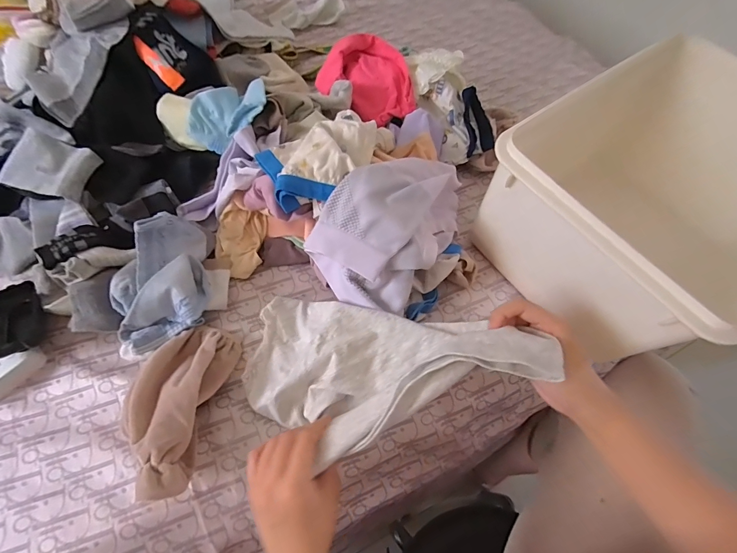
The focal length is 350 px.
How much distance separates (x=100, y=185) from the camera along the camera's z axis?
0.49 meters

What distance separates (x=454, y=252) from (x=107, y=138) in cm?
50.2

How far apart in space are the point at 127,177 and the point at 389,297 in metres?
0.41

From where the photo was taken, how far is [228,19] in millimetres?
597

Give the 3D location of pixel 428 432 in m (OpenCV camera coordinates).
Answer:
(0.072, 0.188, 0.421)

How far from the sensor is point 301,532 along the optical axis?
0.30 metres

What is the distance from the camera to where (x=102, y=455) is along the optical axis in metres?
0.38

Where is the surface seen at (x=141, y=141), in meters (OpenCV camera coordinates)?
(-0.328, -0.194, 0.506)

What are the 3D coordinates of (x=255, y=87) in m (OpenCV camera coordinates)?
(-0.150, -0.250, 0.463)

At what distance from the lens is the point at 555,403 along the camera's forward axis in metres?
0.34

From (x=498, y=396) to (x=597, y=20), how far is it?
129.8 cm

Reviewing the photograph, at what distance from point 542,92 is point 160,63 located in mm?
657

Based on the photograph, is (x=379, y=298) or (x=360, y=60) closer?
(x=379, y=298)

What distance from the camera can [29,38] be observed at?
50.0 centimetres

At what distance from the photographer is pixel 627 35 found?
40.31 inches

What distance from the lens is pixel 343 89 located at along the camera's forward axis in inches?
21.40

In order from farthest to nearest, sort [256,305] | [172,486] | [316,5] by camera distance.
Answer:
1. [316,5]
2. [256,305]
3. [172,486]

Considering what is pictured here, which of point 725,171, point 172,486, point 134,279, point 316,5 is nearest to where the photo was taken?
point 172,486

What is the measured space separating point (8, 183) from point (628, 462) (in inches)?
30.96

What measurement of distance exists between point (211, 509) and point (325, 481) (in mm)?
137

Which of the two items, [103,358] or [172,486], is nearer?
[172,486]

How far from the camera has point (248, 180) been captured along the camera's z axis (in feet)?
1.50

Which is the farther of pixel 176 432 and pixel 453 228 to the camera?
pixel 453 228
